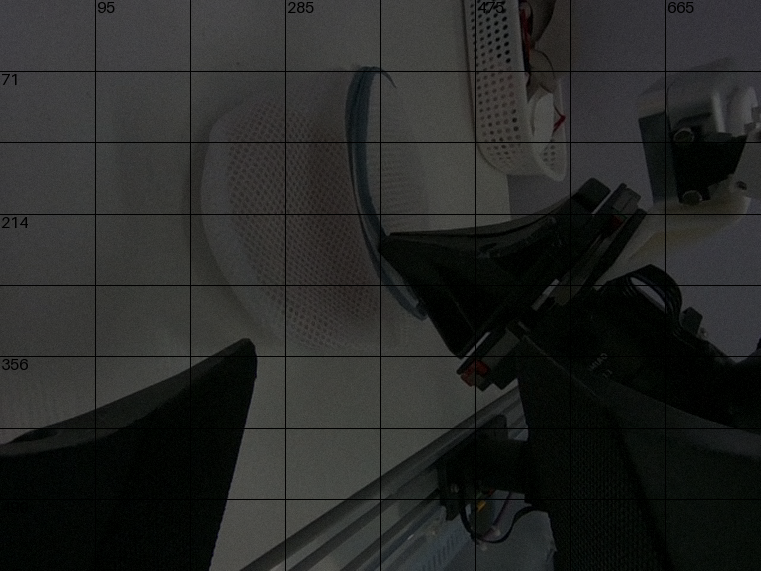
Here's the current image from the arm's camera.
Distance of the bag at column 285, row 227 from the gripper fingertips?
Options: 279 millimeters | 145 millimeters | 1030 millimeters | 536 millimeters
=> 145 millimeters
